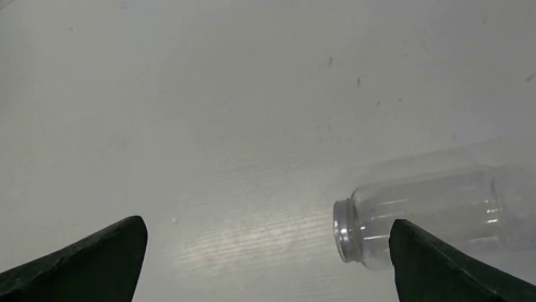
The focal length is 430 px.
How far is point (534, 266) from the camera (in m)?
0.343
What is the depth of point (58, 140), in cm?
53.0
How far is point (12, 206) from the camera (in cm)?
54.5
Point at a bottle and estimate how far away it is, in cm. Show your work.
Location: (462, 204)
Edges: (335, 232), (521, 202)
Span in the image = sqrt((521 - 335)**2 + (232 - 202)**2) = 188 px
Physical span ~ 15.9 cm
Depth = focal length * physical span / span in the image = 430 * 15.9 / 188 = 36.4 cm
